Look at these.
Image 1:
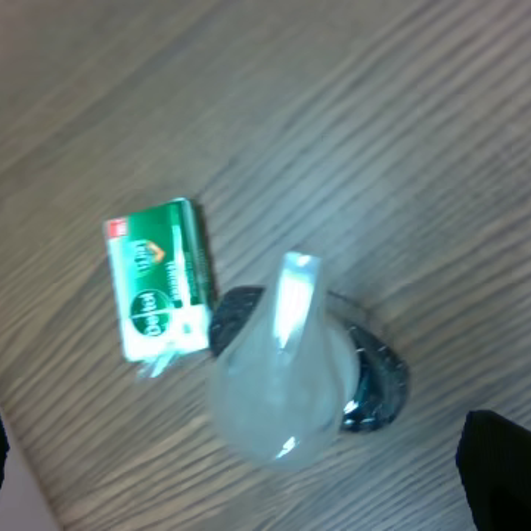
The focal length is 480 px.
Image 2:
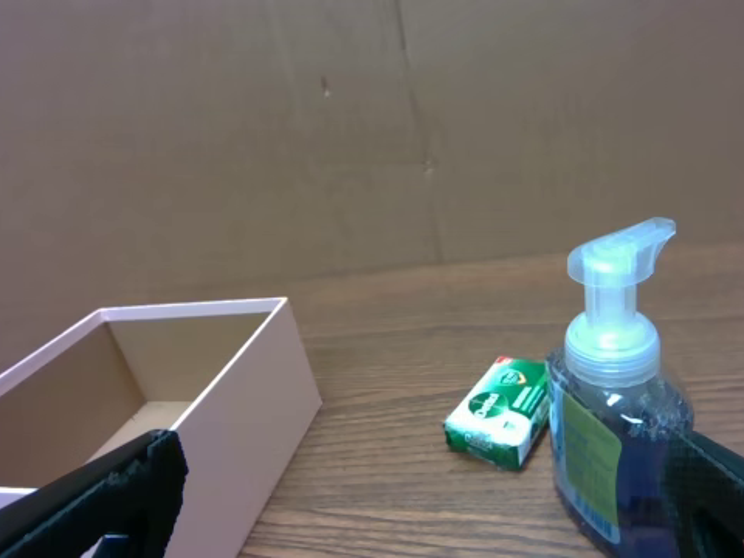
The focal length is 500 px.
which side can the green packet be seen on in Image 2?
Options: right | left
right
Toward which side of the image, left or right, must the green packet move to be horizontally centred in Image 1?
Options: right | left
right
